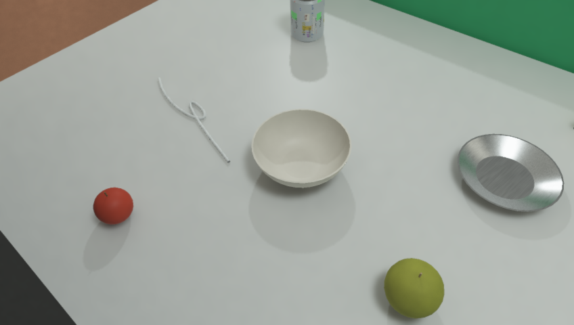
Estimate the distance from the camera to the bowl at 301,147. No need to be exact.
77 centimetres
Estimate the distance from the camera to the plate at 510,172. No need to be exact.
71 centimetres
Estimate the distance from the camera to pixel 396,266. No need to be exact.
55 centimetres
Estimate the distance from the camera to pixel 398,279. No need to be exact.
53 centimetres
Estimate the distance from the camera to pixel 553,206. No need to be exact.
67 centimetres
Estimate the distance from the camera to pixel 491,134. No need to be exact.
75 centimetres
Give the 3D distance separating the bowl at 301,147 and the plate at 510,172. No need to be exact.
38 centimetres
What's the distance from my viewpoint to pixel 510,156? No need to be exact.
73 centimetres
